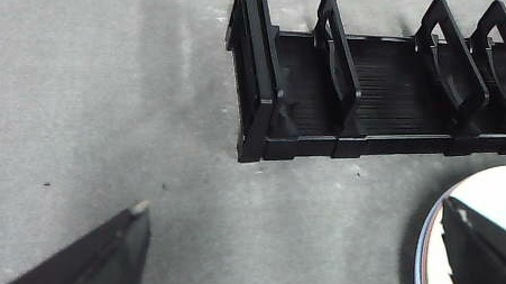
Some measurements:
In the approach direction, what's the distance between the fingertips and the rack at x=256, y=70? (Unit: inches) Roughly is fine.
~8 inches
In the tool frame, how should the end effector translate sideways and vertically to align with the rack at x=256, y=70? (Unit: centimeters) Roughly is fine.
3 centimeters left, then 3 centimeters down
